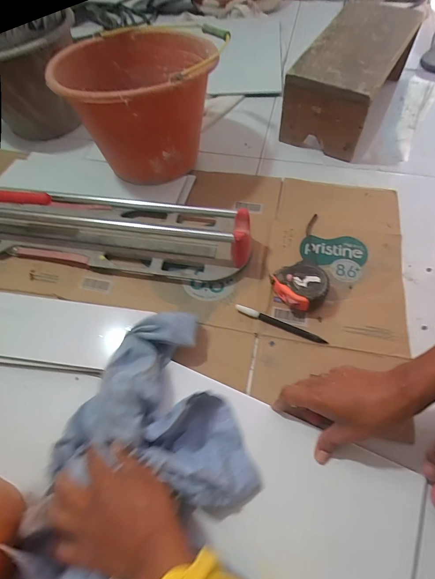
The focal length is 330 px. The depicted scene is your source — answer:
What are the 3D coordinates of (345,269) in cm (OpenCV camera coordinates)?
(22.0, -3.4, 56.1)

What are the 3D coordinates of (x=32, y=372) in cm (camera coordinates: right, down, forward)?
(-28.6, 12.9, 50.4)

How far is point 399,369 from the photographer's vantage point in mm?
378

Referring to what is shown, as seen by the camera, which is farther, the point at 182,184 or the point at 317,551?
the point at 182,184

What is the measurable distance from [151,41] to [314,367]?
683 millimetres

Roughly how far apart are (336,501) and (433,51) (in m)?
1.127

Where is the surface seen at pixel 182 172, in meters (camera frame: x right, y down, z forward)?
(-0.074, -0.246, 0.686)

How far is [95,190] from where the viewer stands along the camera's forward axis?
814 millimetres

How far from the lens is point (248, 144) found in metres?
0.752

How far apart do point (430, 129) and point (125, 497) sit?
0.926 meters

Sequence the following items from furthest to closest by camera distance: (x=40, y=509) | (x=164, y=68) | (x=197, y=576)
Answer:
(x=164, y=68) > (x=40, y=509) > (x=197, y=576)

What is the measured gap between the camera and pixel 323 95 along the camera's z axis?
625 mm

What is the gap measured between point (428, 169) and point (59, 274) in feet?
2.531

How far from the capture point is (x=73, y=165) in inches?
30.28

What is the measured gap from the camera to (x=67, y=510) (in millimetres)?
350

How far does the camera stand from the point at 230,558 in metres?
0.370

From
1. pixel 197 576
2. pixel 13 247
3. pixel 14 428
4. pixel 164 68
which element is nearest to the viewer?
pixel 197 576

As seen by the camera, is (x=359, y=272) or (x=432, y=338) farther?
(x=359, y=272)

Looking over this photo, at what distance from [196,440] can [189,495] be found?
0.216 feet

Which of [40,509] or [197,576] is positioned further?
[40,509]

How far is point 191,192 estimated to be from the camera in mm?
715

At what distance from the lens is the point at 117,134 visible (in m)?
0.552

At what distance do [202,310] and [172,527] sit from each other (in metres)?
0.295
